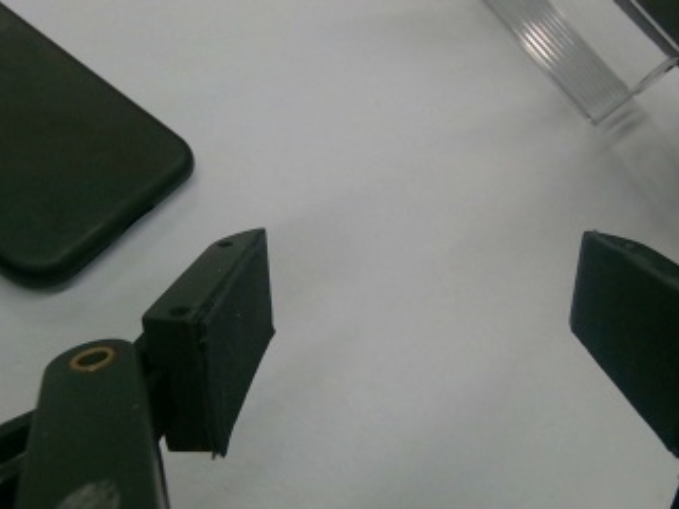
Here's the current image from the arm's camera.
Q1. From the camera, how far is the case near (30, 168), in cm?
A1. 16.2

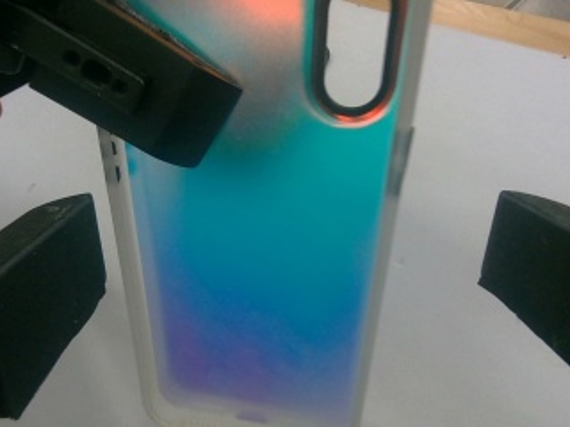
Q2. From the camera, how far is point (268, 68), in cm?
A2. 9.7

